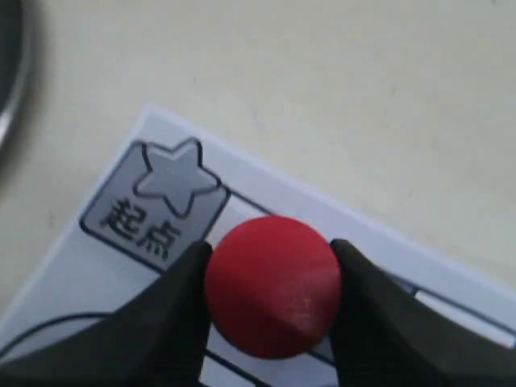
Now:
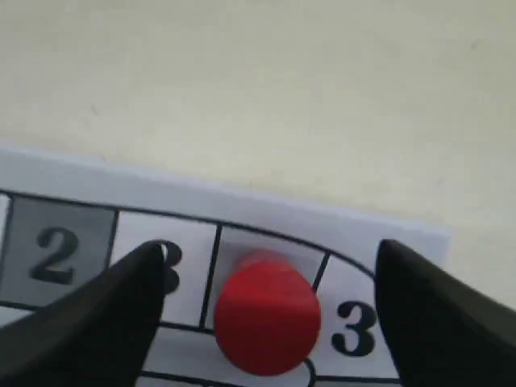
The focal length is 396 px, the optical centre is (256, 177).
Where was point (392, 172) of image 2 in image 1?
out of view
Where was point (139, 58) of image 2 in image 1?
[469, 158]
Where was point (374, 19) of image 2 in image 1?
out of view
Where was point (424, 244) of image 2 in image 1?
out of view
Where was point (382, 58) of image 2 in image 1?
out of view
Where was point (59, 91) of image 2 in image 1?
[387, 165]
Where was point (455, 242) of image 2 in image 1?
out of view
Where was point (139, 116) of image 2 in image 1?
[453, 210]
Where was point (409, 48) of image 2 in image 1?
out of view
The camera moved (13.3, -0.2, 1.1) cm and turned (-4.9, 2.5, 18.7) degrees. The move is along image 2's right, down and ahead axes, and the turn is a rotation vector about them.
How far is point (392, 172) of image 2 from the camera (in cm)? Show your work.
In image 1: out of view, so can't triangulate
Estimated depth ≈ 17.9 cm
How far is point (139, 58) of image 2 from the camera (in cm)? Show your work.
In image 1: (469, 158)
Lens distortion: small
Without the rotation = (469, 158) rotated by (4.9, -2.5, -18.7) degrees = (428, 61)
Shift in x = 428 − 139 = 289 px
Pixels from centre = 428 − 256 = 172 px
Depth = (focal length × move right − pixels from centre × move ahead) / shift = (396 × 13.3 − 172 × 1.1) / 289 = (5266.8 − 189.2) / 289 = 5077.6 / 289 = 17.6 cm
